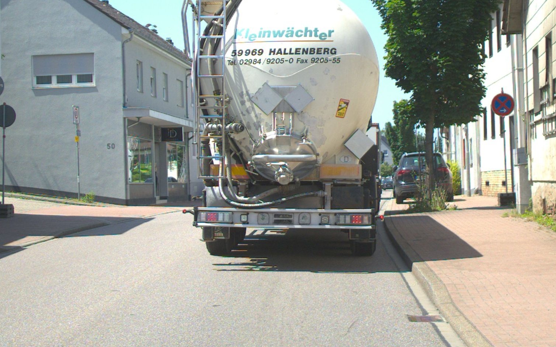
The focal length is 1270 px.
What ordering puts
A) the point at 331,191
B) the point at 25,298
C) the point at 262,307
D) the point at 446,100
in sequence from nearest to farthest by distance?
the point at 262,307 → the point at 25,298 → the point at 331,191 → the point at 446,100

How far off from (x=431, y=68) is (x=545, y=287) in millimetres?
16507

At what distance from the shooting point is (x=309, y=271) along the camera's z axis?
16.5m

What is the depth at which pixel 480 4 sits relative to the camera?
29062mm

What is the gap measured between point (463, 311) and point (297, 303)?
1775 millimetres

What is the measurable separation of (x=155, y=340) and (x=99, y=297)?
3180mm

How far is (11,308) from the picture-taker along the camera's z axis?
1281cm

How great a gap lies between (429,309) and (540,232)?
885 centimetres

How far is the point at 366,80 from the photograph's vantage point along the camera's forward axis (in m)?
16.3

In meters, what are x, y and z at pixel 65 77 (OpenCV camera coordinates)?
(-8.15, -3.66, 48.29)

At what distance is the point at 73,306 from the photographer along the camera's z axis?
12.8 m

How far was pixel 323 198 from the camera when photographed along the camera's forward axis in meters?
16.2

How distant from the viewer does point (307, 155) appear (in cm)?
1600

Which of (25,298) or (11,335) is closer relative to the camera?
(11,335)

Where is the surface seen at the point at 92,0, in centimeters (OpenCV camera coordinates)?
(-706, -656, 4808)

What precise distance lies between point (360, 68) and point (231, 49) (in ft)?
5.46

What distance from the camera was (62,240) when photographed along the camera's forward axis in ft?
80.7

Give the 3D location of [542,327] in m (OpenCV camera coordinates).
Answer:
(2.26, 1.31, 10.89)

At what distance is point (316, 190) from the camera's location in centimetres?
1668

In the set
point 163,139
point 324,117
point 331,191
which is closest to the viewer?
point 324,117

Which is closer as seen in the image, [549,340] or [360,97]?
[549,340]

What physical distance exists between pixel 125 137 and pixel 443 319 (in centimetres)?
3688

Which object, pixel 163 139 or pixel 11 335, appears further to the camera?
pixel 163 139
